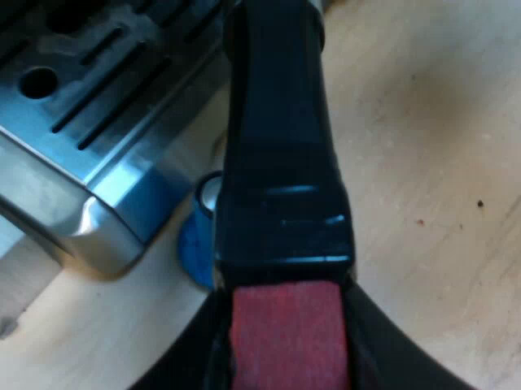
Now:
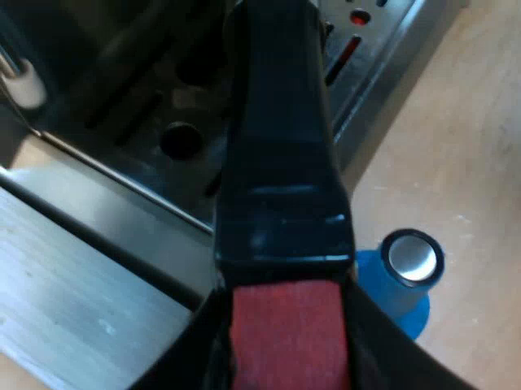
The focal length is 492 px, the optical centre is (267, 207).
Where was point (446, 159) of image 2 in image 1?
hidden
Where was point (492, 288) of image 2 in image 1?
hidden
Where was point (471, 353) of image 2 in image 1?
hidden
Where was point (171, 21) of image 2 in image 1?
out of view
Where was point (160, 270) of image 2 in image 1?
[0, 197]
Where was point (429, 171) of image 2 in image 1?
hidden
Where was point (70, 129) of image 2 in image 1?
out of view
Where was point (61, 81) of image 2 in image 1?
out of view
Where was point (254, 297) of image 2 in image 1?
moved
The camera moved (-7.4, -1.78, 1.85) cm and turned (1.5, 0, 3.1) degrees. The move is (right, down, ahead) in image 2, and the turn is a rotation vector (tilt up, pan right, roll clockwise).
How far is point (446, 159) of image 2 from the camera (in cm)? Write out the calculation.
In image 1: hidden, so can't triangulate
Depth: about 28.9 cm
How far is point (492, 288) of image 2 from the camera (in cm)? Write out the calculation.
In image 1: hidden, so can't triangulate
Depth: about 25.5 cm
